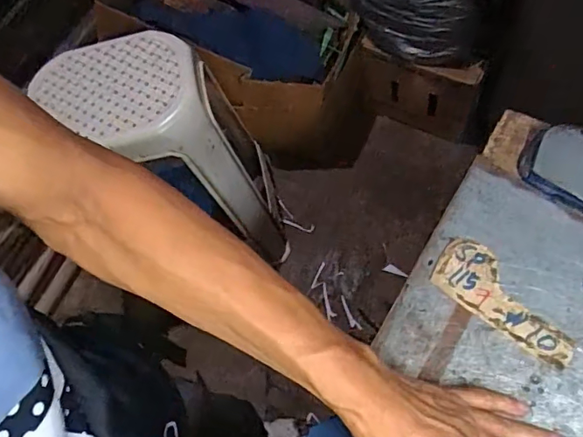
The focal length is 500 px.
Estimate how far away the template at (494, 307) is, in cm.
43.0
